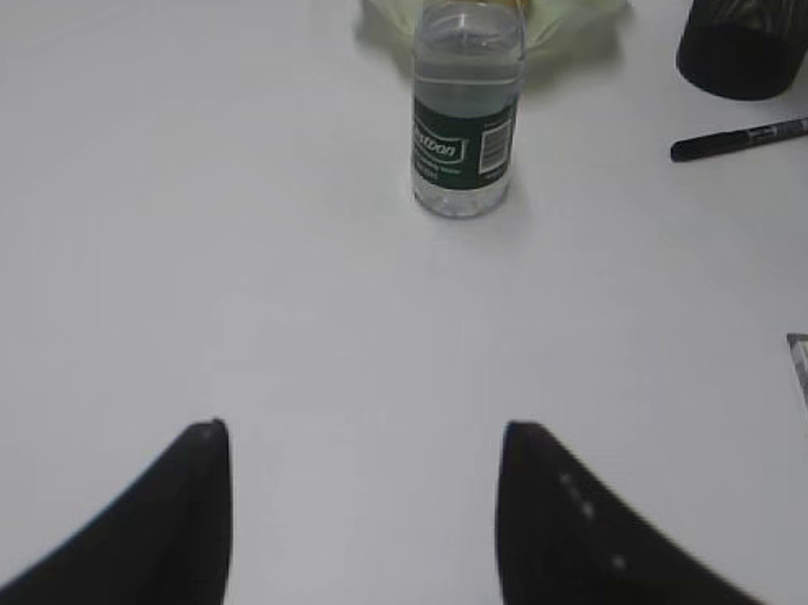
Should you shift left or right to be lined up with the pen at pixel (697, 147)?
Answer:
right
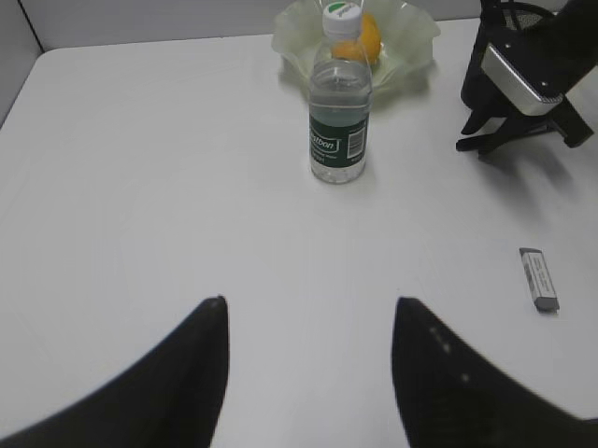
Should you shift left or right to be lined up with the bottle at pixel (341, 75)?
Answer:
right
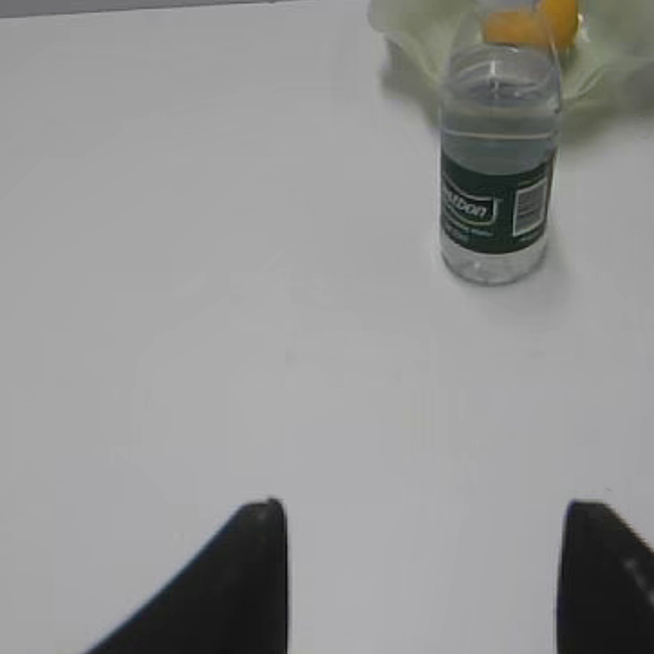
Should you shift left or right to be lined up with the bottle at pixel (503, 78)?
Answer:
right
